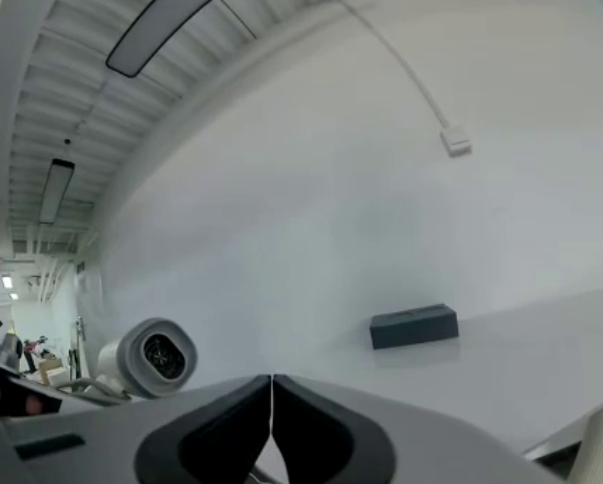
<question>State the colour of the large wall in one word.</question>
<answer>White</answer>
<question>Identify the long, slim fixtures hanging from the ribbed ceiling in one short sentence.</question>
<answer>They are ceiling lights.</answer>
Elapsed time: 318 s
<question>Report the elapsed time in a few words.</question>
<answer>318 s</answer>
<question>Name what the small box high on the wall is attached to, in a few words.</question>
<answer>A thin white cable or conduit</answer>
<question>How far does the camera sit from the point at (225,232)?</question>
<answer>1.010m</answer>
